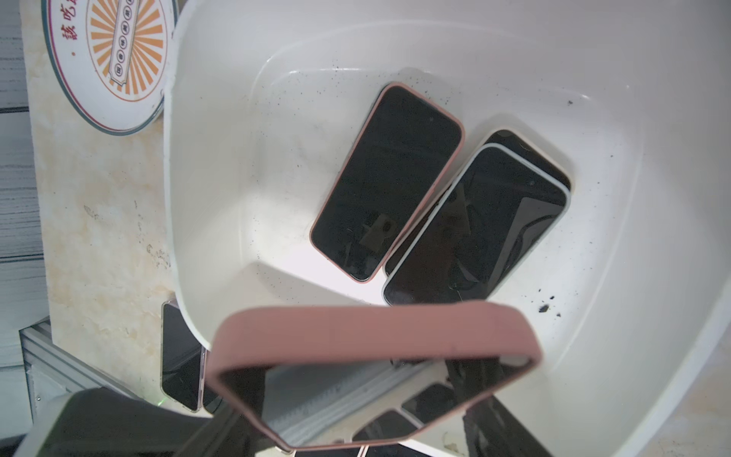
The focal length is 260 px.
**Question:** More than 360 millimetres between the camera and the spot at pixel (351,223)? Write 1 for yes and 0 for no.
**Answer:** 0

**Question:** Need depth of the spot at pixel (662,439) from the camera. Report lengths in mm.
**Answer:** The camera is 209 millimetres from the spot at pixel (662,439).

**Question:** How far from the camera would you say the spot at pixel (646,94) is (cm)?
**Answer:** Roughly 16.2 centimetres from the viewpoint.

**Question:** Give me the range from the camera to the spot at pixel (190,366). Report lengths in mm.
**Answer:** Roughly 361 millimetres from the viewpoint.

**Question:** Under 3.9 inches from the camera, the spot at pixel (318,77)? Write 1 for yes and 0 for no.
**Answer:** 0

